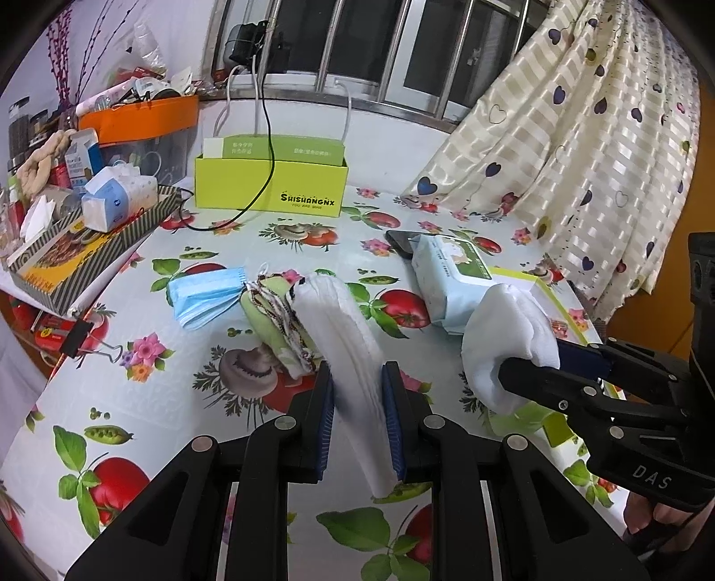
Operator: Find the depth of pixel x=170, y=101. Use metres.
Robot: 0.326 m
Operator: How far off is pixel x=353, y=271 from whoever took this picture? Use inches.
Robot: 14.2 in
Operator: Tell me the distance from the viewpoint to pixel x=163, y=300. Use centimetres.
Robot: 25.3 cm
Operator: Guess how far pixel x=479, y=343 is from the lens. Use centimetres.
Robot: 13.3 cm
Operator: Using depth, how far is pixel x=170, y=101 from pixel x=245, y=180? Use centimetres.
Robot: 25.2 cm
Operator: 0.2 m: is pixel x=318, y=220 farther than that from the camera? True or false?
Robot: True
